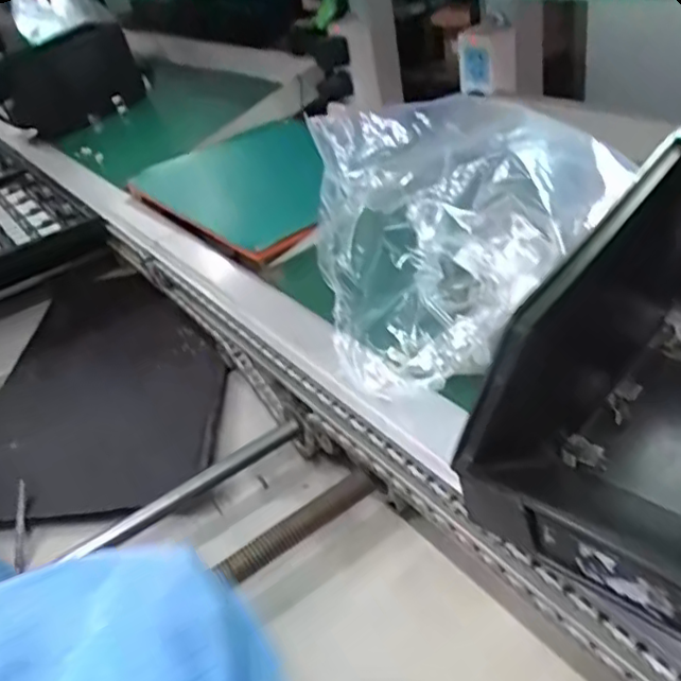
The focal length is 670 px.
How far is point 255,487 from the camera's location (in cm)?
56.6

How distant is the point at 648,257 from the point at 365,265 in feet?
0.61

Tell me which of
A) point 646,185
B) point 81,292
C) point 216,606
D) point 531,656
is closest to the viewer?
point 216,606

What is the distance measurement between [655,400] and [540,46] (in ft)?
1.59

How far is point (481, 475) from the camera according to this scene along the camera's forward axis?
11.36 inches

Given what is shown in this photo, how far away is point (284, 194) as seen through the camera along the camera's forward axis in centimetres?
116.6

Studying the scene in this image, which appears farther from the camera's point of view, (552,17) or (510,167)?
(552,17)

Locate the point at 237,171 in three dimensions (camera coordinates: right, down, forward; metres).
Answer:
(-0.164, -0.268, 1.057)

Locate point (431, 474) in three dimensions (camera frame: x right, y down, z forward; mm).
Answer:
(54, 79, 394)

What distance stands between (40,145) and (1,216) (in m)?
0.53

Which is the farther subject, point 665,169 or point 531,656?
point 531,656

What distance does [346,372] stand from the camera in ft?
1.51

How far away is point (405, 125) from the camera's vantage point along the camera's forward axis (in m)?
0.48

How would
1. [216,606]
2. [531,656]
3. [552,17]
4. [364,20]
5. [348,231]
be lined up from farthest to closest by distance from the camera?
1. [364,20]
2. [552,17]
3. [348,231]
4. [531,656]
5. [216,606]

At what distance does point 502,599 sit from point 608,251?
10.33 inches

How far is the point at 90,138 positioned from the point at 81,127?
1.55 inches

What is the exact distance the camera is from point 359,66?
2.928 feet

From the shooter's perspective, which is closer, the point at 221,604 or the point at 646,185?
the point at 221,604

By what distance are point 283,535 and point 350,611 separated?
68 millimetres

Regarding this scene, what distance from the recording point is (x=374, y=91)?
91.6 centimetres

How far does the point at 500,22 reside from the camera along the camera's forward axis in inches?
27.04

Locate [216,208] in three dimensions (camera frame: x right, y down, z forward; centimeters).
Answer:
(-20.4, -21.8, 110.1)

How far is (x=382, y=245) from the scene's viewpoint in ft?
1.58
